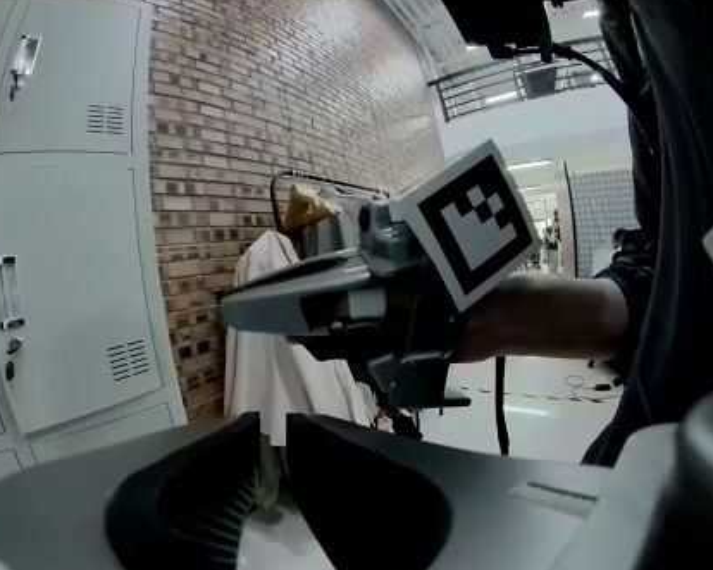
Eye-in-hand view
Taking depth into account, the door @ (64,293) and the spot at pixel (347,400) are 83cm apart.
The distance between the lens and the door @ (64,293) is 24cm.
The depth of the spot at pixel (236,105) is 95cm.
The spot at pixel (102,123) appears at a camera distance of 27cm.
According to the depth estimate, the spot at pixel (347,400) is 84cm from the camera.
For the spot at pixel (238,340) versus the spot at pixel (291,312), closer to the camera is the spot at pixel (291,312).
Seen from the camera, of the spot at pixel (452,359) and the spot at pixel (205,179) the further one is the spot at pixel (205,179).
